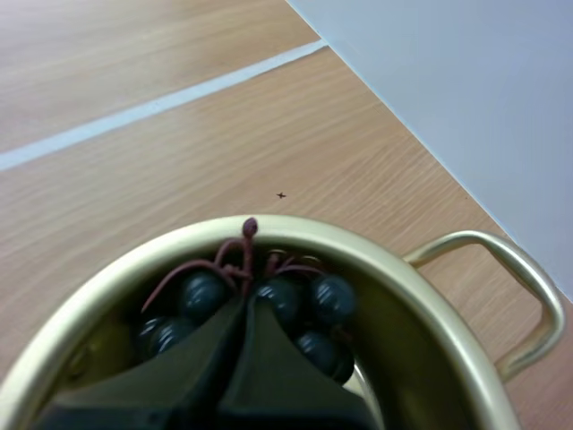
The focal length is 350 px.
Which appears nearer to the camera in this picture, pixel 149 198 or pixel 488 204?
pixel 149 198

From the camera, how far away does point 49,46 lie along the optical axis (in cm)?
25.2

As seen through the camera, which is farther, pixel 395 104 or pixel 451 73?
pixel 395 104

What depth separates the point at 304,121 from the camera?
252 mm

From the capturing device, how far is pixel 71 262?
18.7cm

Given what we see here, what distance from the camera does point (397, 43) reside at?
0.772 feet

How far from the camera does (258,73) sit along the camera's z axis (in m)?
0.27

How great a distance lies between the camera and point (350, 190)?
0.23m

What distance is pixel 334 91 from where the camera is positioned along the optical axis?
27.0cm

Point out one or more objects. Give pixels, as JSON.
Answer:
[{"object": "grapes", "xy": [329, 298]}]

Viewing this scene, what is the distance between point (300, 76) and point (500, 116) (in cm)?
14.5

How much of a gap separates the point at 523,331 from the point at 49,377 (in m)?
0.23

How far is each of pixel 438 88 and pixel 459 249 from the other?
0.11 metres

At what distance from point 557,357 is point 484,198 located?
0.339 feet

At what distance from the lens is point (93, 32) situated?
0.26m

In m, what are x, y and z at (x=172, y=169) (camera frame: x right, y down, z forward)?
(-0.074, -0.031, 0.220)

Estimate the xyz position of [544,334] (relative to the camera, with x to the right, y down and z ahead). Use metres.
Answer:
(0.152, 0.069, 0.204)

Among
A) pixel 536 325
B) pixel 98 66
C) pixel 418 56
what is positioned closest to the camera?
pixel 536 325
